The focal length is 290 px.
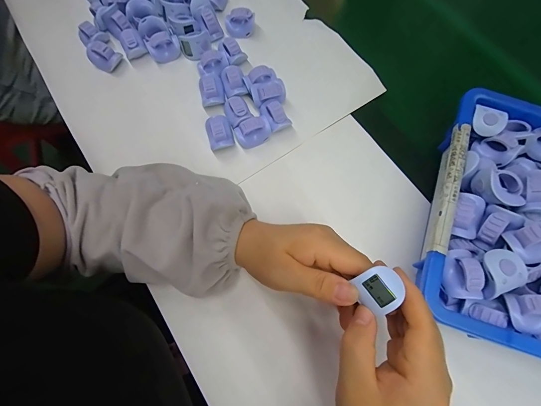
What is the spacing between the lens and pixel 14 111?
61.3cm

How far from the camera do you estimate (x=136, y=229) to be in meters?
0.250

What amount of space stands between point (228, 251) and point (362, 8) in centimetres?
192.5

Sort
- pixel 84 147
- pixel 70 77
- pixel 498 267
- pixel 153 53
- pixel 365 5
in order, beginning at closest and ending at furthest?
pixel 498 267 → pixel 153 53 → pixel 70 77 → pixel 84 147 → pixel 365 5

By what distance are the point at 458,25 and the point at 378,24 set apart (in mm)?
467

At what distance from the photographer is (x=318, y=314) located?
29.0 centimetres

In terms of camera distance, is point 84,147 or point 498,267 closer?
point 498,267

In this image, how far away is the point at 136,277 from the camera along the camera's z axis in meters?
0.273

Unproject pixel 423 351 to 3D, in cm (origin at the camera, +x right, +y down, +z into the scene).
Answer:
(9.6, 9.2, 17.9)

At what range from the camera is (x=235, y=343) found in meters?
0.305

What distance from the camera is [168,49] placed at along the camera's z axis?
1.262 feet

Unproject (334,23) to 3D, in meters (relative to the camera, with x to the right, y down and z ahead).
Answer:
(0.382, -1.072, 1.710)

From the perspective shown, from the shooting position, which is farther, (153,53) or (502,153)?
(153,53)

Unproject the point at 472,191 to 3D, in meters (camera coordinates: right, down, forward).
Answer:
(0.193, -0.011, 0.273)

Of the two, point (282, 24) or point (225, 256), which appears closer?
point (225, 256)

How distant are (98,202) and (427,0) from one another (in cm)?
207.7

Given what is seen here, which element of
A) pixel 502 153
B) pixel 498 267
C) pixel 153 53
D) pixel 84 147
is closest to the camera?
pixel 498 267

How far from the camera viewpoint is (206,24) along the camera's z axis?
383mm

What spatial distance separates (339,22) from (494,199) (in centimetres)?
181.5

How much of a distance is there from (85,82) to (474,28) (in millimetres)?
2263

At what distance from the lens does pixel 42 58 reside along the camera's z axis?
0.445 meters

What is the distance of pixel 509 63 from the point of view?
1.779 meters

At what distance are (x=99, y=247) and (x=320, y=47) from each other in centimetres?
36.6
